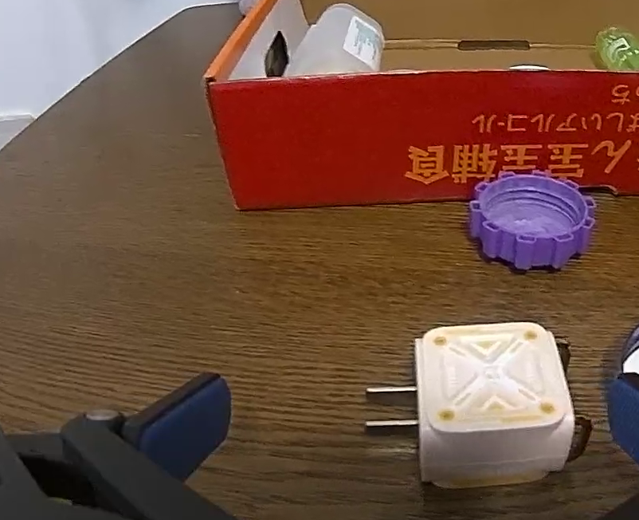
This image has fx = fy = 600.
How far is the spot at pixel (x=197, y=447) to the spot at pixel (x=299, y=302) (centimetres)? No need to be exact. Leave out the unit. 12
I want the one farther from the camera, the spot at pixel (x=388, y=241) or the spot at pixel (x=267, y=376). spot at pixel (x=388, y=241)
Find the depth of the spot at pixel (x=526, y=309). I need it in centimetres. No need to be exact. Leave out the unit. 22
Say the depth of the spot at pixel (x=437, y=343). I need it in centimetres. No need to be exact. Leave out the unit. 17
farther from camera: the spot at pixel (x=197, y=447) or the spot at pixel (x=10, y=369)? spot at pixel (x=10, y=369)
